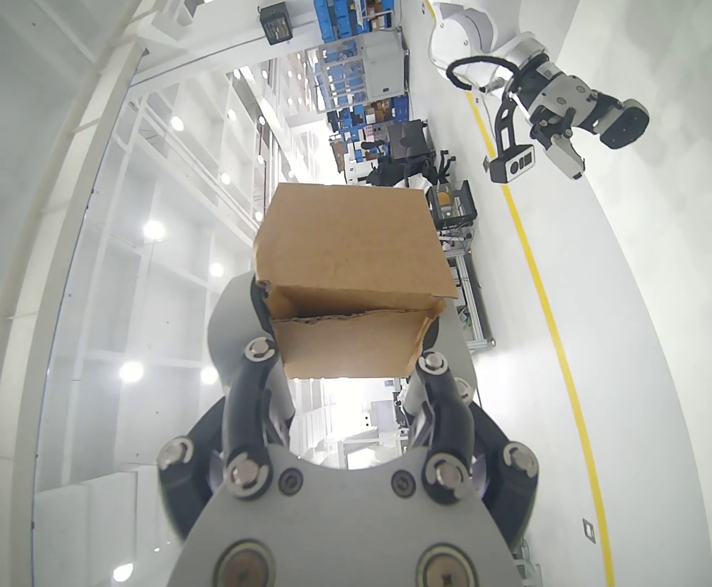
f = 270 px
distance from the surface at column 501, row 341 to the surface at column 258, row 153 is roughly 7.95m
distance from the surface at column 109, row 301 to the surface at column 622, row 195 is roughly 6.37m
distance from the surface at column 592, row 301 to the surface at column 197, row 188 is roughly 7.55m
